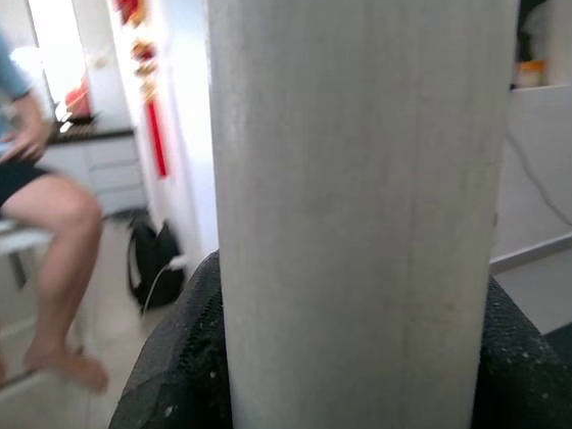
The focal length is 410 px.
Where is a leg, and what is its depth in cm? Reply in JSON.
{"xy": [360, 208], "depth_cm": 5.1}
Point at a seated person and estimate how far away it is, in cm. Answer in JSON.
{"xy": [17, 197], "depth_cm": 94.7}
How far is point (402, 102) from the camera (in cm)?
5.0
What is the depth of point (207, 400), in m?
0.058
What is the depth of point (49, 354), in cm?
101.7
